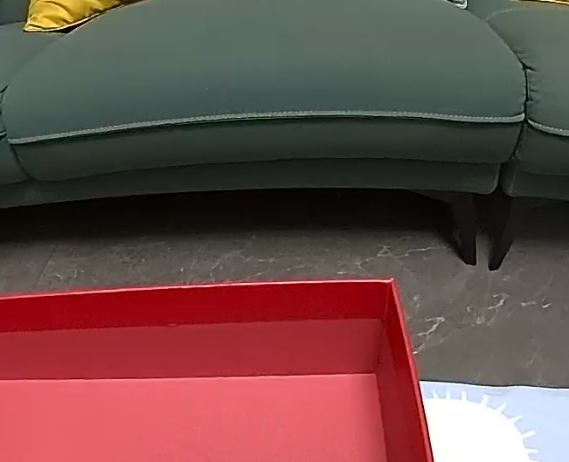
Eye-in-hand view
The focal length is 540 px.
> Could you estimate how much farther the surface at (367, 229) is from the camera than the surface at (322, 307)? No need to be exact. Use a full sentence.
From the camera, the surface at (367, 229) is more distant than the surface at (322, 307) by 77 cm.
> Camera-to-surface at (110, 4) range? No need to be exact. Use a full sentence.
From the viewpoint of this photo, the surface at (110, 4) is 89 cm away.
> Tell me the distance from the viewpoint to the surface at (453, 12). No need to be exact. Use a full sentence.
The image puts the surface at (453, 12) at a depth of 76 cm.
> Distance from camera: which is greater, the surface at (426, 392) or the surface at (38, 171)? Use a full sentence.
Depth comparison of the surface at (426, 392) and the surface at (38, 171): the farther is the surface at (38, 171).
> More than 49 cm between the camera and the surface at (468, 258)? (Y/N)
Y
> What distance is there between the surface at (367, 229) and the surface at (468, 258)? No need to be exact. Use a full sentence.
The distance of the surface at (367, 229) from the surface at (468, 258) is about 19 cm.
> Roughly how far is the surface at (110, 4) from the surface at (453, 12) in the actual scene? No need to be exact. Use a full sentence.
The estimated distance from the surface at (453, 12) to the surface at (110, 4) is 58 cm.
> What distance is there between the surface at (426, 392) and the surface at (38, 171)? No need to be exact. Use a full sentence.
The distance from the surface at (426, 392) to the surface at (38, 171) is 68 cm.
